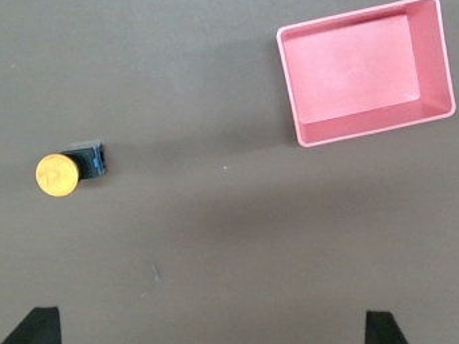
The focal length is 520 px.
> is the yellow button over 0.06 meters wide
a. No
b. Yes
a.
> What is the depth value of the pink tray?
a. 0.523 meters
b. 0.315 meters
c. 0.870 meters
a.
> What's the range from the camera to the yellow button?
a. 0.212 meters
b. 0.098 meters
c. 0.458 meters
c.
